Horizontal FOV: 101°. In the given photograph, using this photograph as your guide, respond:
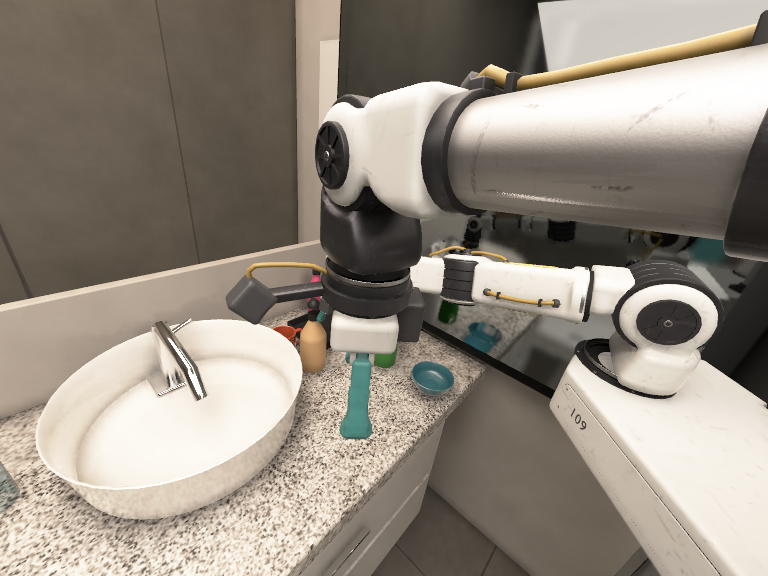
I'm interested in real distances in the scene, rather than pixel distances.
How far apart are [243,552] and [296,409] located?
1.016ft

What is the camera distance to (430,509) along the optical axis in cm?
143.2

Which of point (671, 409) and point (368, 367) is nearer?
point (368, 367)

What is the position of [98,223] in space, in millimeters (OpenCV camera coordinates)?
(-959, -217, 1060)

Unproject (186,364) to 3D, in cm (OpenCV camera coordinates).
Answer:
(-42.3, 16.4, 67.7)

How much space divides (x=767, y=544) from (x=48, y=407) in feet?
3.352

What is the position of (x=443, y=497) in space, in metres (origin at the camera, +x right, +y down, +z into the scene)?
(0.279, 0.982, 1.479)

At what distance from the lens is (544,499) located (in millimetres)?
1115

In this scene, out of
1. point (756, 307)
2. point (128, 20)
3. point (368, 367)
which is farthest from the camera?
point (128, 20)

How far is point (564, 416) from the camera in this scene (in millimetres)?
448

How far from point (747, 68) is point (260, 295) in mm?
220

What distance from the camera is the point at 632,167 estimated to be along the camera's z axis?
0.082 m

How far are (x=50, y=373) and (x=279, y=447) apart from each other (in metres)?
0.569

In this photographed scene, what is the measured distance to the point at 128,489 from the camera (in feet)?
1.613

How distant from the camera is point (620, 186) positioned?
0.284 ft

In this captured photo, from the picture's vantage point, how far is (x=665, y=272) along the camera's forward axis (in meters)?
0.393

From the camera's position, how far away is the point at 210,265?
92.3 centimetres

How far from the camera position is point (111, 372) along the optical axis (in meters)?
0.756

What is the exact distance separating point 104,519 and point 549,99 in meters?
0.857

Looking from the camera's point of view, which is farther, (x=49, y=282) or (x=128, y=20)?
(x=49, y=282)

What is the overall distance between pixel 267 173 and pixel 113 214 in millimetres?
594

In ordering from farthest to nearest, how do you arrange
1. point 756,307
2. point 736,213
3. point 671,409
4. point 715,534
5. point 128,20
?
point 128,20 → point 756,307 → point 671,409 → point 715,534 → point 736,213

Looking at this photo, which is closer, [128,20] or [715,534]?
[715,534]
